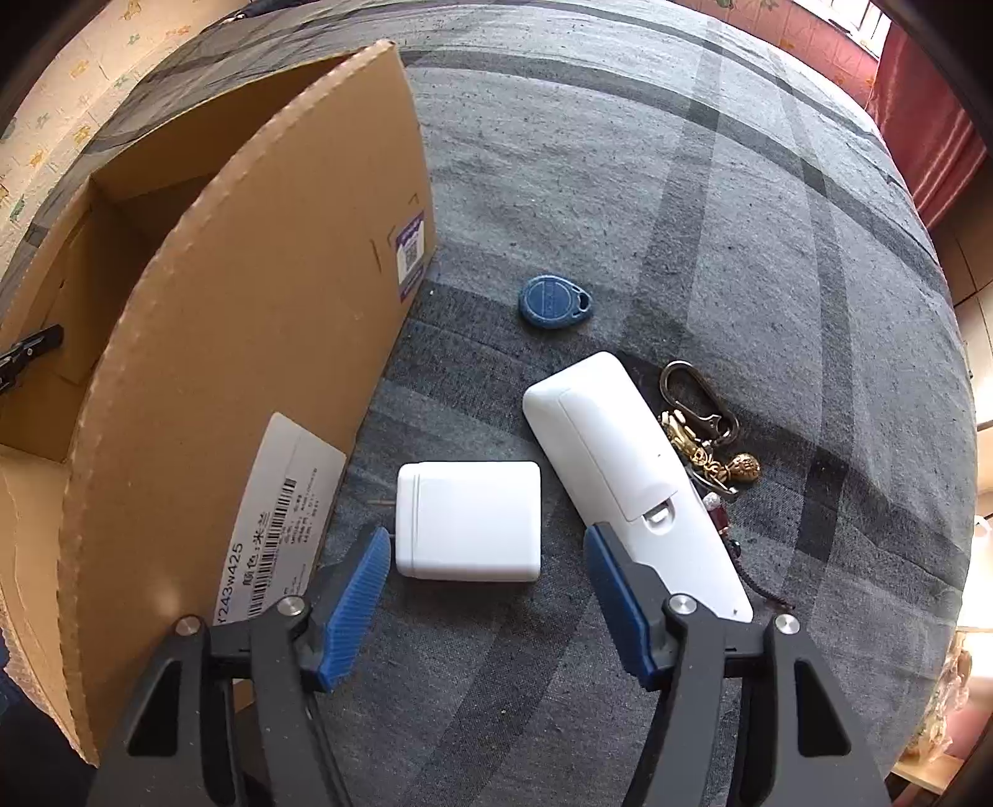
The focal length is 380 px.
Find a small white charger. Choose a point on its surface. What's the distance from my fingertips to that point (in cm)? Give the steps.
Where the fingertips would meet: at (493, 536), depth ~ 12.9 cm
Small white charger: at (467, 519), depth ~ 12.7 cm
Forward = object depth - fingertip depth = 12.7 - 12.9 = -0.2 cm
Right of the fingertips ~ -0.9 cm
Down from the fingertips ~ -0.6 cm
Total distance = sqrt(forward**2 + right**2 + down**2) = sqrt((-0.2)**2 + (-0.9)**2 + (-0.6)**2) = 1.1 cm
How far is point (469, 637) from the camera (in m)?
0.134
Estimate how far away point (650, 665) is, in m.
0.061
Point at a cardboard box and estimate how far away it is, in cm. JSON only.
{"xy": [233, 273], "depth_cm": 6.2}
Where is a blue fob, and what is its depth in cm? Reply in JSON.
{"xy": [550, 301], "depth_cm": 16.2}
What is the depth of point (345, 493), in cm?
15.2
